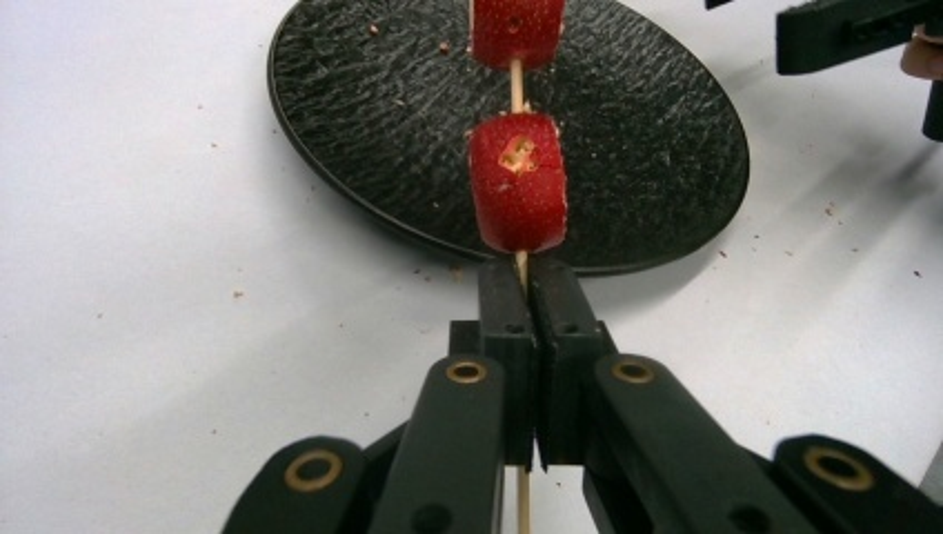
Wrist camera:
Along its longest axis, the red slice at 514,159 measures 1.0 in.
Side to side, the width of the red slice at 514,159 is about 0.7 in.
The camera is separated from the red slice at 514,159 by 3.5 in.
